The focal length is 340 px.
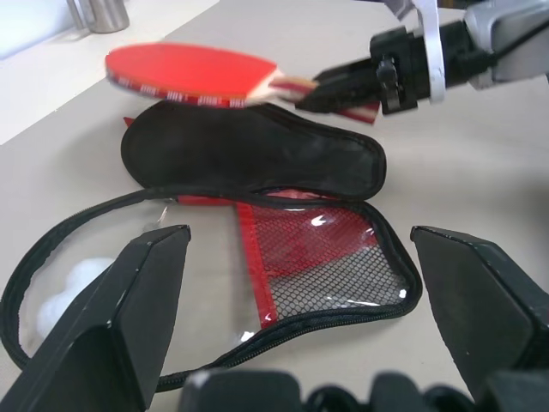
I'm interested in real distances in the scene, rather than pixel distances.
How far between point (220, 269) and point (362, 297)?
0.10 m

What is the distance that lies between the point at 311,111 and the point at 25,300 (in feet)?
0.86

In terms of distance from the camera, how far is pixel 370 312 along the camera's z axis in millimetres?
213

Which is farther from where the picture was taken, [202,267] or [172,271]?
[202,267]

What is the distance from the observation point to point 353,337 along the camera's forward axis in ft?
0.71

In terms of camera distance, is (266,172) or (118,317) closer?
(118,317)

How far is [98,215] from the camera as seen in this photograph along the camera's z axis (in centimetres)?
28.3

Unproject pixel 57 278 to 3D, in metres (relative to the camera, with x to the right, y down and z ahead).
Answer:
(-0.159, 0.050, 0.247)

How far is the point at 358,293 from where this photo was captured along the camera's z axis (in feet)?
0.77

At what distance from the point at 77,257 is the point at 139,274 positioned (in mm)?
231

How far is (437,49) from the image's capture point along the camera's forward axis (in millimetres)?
231

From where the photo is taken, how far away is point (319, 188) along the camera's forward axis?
0.971ft

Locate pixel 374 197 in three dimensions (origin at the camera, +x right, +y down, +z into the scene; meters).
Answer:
(0.089, -0.011, 0.301)

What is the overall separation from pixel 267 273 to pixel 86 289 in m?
0.18

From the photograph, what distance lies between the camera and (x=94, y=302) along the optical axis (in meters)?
0.06

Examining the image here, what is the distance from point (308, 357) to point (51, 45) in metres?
0.64

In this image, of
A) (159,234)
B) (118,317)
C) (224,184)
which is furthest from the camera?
(224,184)

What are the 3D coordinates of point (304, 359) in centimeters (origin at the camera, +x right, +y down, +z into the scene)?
(1.9, 9.2, 20.8)

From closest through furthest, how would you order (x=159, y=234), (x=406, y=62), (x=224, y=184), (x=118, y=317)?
(x=118, y=317)
(x=159, y=234)
(x=406, y=62)
(x=224, y=184)

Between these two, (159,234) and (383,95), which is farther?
(383,95)

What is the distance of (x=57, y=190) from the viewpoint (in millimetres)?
315

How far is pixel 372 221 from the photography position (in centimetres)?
27.9
